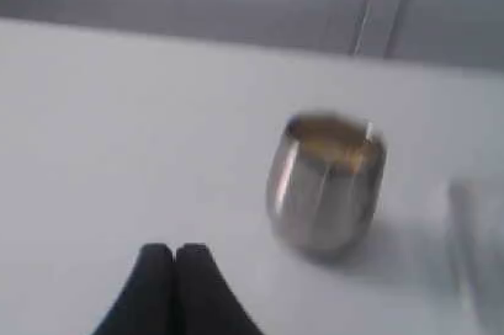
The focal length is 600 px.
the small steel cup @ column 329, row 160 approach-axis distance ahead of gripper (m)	0.260
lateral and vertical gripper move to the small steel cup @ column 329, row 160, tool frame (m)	right: 0.105, down: 0.087
